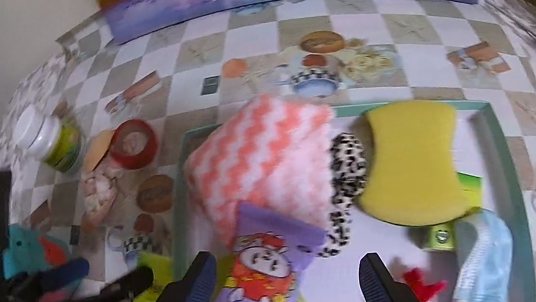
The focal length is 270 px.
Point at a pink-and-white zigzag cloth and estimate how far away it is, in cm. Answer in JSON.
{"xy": [263, 160], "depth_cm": 16.4}
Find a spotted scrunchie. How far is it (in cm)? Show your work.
Pixel: (345, 182)
Edges: (338, 254), (351, 133)
Size in the image = √((351 − 338)² + (254 − 133)²) = 122 px
Real size ≈ 8.8 cm
Depth = focal length × real size ÷ size in the image = 270 × 8.8 ÷ 122 = 19.5 cm
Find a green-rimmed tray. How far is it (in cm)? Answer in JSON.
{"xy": [512, 182], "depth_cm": 18.0}
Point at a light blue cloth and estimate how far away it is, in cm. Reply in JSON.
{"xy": [484, 262], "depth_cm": 15.5}
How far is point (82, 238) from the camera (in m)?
0.252
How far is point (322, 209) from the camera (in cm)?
18.4
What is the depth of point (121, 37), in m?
0.343
